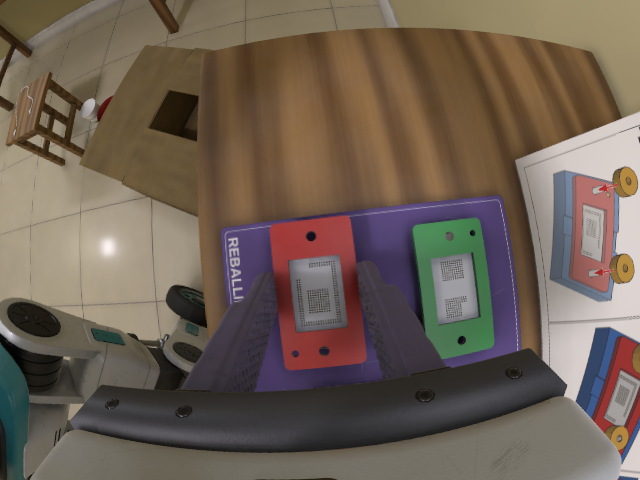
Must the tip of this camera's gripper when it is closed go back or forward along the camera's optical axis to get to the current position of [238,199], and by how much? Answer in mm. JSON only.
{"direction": "forward", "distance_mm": 42}

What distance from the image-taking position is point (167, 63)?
3.132 feet

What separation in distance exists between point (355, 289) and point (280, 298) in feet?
0.161

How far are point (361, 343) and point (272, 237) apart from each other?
0.298 feet

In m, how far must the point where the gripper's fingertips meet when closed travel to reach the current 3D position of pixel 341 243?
0.031

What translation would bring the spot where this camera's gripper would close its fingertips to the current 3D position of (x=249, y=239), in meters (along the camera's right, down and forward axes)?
(-0.051, -0.029, 0.029)

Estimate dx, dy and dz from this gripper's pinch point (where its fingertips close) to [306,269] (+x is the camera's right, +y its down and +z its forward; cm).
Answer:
(-0.7, -0.9, 0.3)

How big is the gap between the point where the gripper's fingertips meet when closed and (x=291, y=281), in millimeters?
17

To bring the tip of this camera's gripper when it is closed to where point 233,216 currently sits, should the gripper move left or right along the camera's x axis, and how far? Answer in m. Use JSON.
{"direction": "left", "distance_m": 0.067}

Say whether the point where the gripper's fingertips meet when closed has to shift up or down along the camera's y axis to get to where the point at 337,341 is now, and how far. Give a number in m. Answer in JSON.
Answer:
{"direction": "down", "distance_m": 0.037}

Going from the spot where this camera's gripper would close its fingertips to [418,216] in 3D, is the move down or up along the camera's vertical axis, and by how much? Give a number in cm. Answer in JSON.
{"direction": "up", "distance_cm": 4.7}

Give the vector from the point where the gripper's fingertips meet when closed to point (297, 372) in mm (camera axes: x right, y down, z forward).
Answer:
(-15, 69, 14)

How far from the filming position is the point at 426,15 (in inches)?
30.42

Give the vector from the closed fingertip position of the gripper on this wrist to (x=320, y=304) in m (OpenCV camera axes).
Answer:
(0.002, 0.014, 0.000)

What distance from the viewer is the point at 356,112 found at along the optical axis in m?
0.253

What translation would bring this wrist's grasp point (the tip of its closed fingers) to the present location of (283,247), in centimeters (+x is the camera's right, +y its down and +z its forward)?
(-2.2, -2.4, 0.1)

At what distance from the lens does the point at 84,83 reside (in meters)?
1.213

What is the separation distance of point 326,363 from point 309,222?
0.307 feet

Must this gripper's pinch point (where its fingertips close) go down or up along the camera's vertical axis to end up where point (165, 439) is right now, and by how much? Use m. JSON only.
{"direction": "down", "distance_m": 0.016}

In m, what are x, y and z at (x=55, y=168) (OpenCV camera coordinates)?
(-1.301, -0.352, 1.154)
